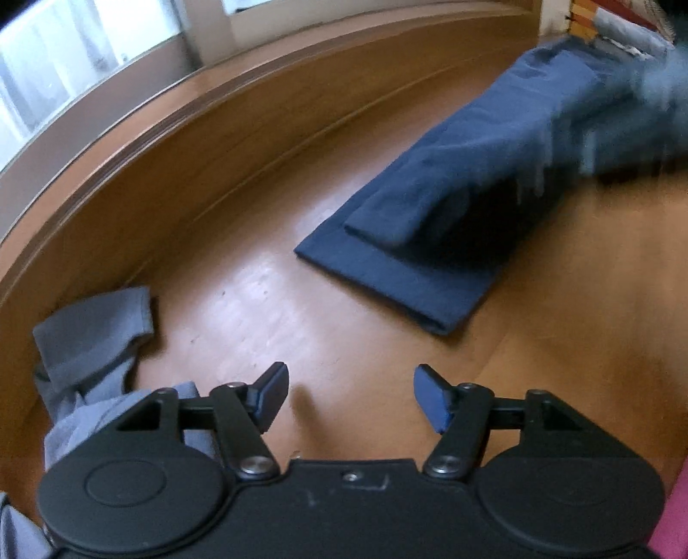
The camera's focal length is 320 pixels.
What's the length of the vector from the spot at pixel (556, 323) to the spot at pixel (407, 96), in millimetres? Straight line: 295mm.
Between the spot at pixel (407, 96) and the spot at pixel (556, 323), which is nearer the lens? I'd say the spot at pixel (556, 323).
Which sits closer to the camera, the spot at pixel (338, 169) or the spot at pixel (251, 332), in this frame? The spot at pixel (251, 332) is closest.
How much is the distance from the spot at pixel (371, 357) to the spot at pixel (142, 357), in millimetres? It's about 158mm.
